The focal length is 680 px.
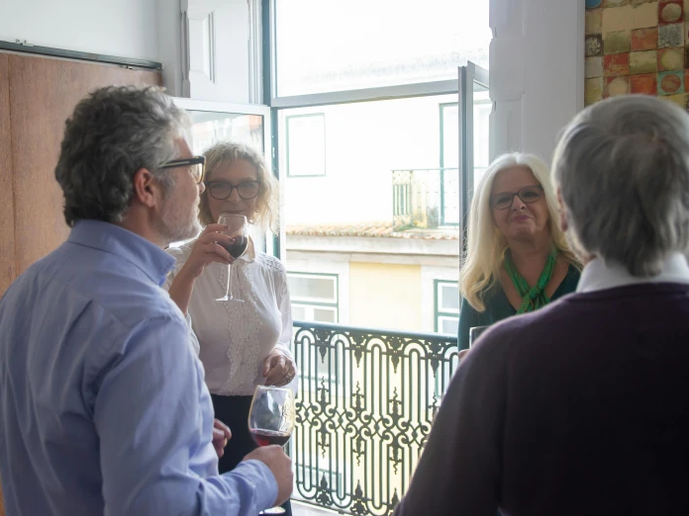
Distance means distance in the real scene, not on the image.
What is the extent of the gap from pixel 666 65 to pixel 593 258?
194 centimetres

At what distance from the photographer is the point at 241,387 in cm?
217

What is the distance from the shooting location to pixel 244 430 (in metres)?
2.13

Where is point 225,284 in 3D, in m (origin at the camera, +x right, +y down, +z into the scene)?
(-0.39, 0.09, 2.23)

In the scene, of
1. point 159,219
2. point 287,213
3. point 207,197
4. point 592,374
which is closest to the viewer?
point 592,374

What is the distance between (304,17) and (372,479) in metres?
2.72

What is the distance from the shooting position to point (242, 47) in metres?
4.08

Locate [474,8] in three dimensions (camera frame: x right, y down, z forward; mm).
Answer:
(673, -1292, 3507)

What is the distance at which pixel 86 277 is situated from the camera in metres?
1.12

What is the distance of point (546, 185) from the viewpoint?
7.12 ft

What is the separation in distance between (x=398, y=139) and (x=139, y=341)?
4.50m

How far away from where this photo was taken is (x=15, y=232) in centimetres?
322

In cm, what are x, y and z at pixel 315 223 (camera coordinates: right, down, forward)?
(-31, -37, 727)

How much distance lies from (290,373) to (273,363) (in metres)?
0.08

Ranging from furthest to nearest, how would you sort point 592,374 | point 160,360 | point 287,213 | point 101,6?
point 287,213, point 101,6, point 160,360, point 592,374

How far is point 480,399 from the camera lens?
0.91 metres

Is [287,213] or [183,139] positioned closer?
[183,139]

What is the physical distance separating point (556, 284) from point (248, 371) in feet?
3.31

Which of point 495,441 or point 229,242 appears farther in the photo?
point 229,242

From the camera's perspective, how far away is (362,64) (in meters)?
3.93

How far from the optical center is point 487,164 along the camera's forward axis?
9.74ft

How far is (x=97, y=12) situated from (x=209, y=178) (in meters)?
1.85

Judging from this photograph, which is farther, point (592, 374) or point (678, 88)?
point (678, 88)
